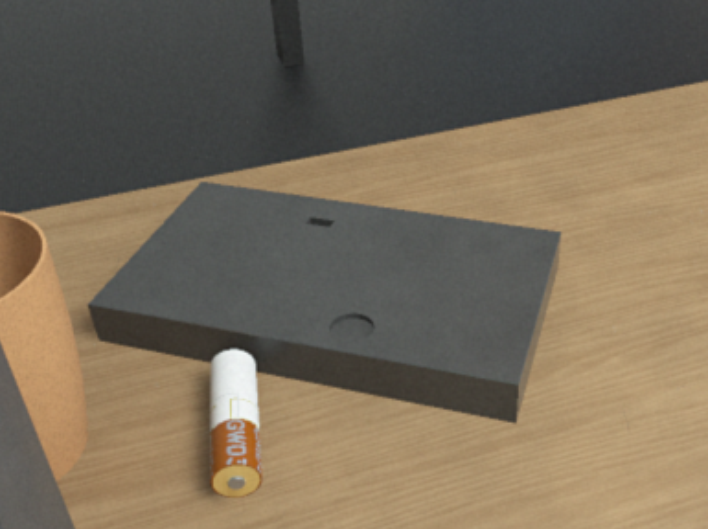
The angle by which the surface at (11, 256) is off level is 89 degrees.
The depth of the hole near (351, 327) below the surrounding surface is 0.3 cm.
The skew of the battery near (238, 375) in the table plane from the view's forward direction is 5 degrees.
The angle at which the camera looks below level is 36 degrees.
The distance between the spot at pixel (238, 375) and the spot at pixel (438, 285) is 10.9 cm.
